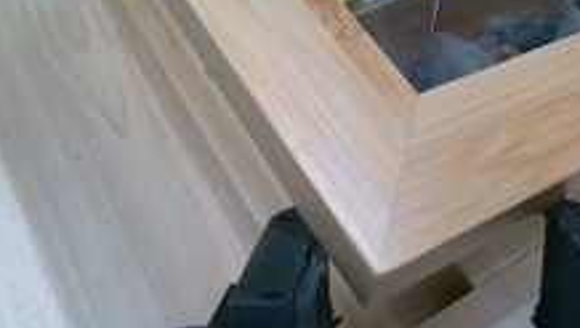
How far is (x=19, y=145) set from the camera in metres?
0.236

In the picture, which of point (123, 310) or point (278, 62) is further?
point (123, 310)

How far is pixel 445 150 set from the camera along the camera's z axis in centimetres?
8.5

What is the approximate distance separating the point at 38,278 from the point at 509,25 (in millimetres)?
177

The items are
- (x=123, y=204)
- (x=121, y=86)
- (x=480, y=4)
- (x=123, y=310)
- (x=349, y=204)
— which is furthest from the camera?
(x=121, y=86)

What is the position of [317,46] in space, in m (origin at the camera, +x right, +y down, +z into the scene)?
(0.005, -0.019, 0.095)

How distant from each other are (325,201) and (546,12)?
0.152 m

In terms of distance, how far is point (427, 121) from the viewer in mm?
87

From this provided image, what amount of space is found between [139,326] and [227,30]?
0.128 metres

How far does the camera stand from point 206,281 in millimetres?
200

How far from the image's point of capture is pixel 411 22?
0.549 feet

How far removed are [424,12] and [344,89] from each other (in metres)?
0.089

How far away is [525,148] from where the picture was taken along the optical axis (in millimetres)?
85

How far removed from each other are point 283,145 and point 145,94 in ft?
0.556

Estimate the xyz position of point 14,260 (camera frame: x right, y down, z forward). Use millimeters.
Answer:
(-91, 33, 211)

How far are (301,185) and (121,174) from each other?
15.3 centimetres

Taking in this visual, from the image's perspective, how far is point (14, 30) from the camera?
26.7cm

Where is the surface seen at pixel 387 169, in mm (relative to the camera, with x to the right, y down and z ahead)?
(14, 1, 83)

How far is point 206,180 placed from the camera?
0.722 ft

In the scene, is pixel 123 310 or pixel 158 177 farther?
pixel 158 177

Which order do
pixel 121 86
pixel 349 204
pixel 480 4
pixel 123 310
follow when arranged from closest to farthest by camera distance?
pixel 349 204, pixel 480 4, pixel 123 310, pixel 121 86

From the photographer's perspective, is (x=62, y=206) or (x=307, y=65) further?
(x=62, y=206)

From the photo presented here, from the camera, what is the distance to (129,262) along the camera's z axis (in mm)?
206
